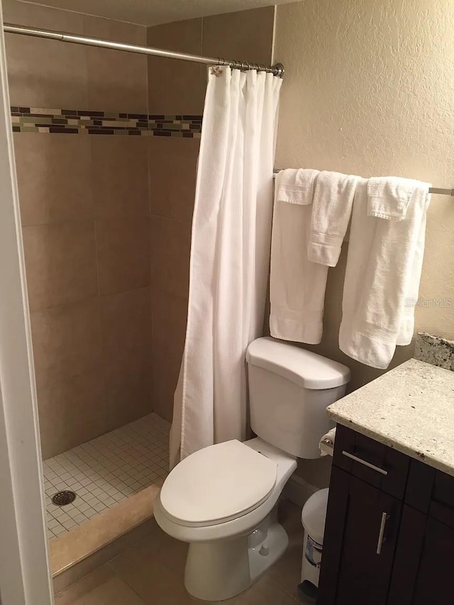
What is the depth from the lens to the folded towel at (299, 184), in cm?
184.7
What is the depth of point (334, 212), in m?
1.772
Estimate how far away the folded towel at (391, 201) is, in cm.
161.3
